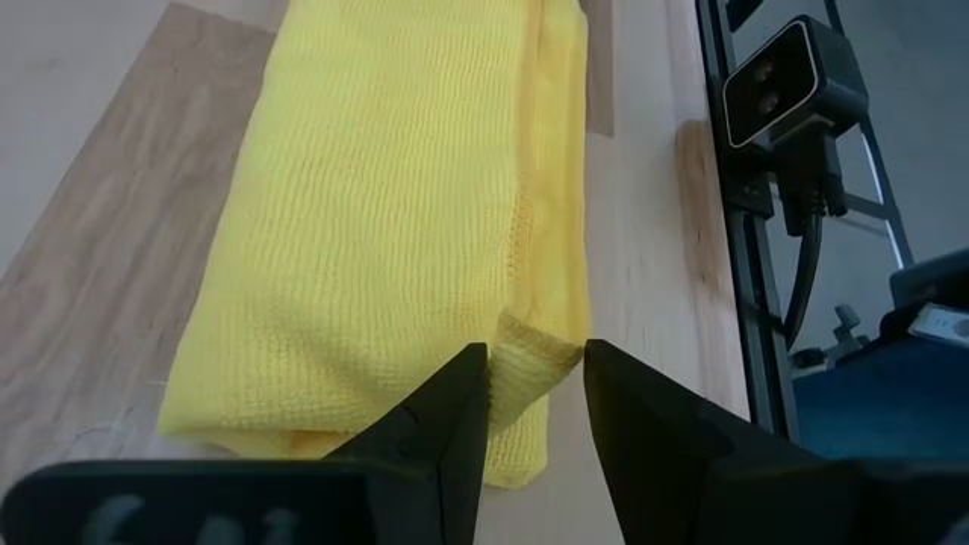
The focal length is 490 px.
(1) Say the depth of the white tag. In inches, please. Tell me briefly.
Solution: Roughly 8.4 inches from the viewpoint.
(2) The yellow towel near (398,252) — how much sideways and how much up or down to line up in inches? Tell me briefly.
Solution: 1.3 inches left and 0.7 inches up, then it's aligned.
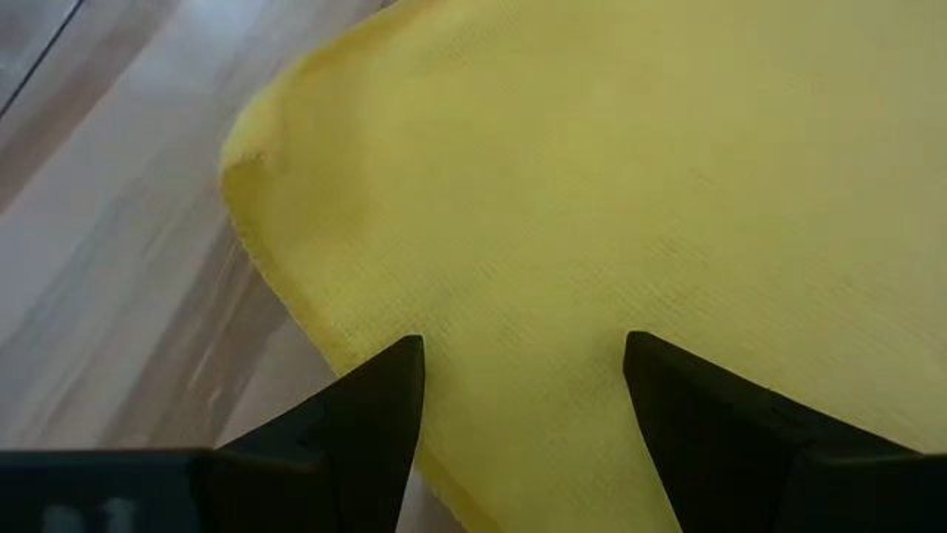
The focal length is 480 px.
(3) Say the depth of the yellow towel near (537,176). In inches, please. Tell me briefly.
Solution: Roughly 5.5 inches from the viewpoint.
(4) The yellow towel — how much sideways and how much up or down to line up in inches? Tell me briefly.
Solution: 0.3 inches right and 1.3 inches up, then it's aligned.
